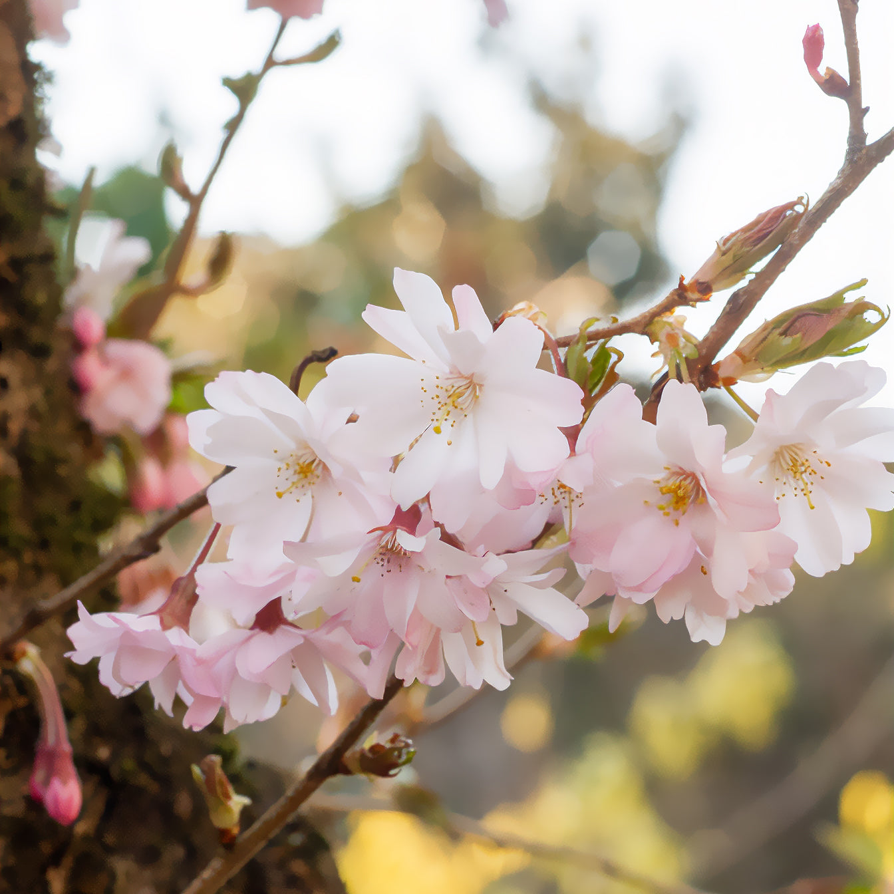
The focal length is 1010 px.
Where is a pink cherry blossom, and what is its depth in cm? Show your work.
Location: (454, 396)
Edge pixels: (363, 317), (560, 460)
Apparent size = sqrt((560 - 363)^2 + (460 - 317)^2) = 243 px
Real size ≈ 3.4 cm
Distance = focal length * real size / apparent size = 1010 * 3.4 / 243 = 14.1 cm
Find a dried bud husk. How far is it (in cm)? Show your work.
Location: (805, 336)
Edge pixels: (717, 370), (880, 308)
Apparent size = sqrt((880 - 717)^2 + (370 - 308)^2) = 174 px
Real size ≈ 2.5 cm
Distance = focal length * real size / apparent size = 1010 * 2.5 / 174 = 14.5 cm
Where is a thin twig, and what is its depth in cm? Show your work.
Location: (637, 320)
Edge pixels: (561, 347), (702, 295)
Apparent size = sqrt((702 - 561)^2 + (347 - 295)^2) = 150 px
Real size ≈ 2.3 cm
Distance = focal length * real size / apparent size = 1010 * 2.3 / 150 = 15.5 cm
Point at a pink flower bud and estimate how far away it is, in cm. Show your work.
Location: (51, 744)
Edge pixels: (30, 644), (65, 824)
Apparent size = sqrt((65 - 30)^2 + (824 - 644)^2) = 183 px
Real size ≈ 3.6 cm
Distance = focal length * real size / apparent size = 1010 * 3.6 / 183 = 19.9 cm
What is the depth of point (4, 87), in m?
0.261
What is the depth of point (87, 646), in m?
0.152
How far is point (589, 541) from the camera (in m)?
0.143
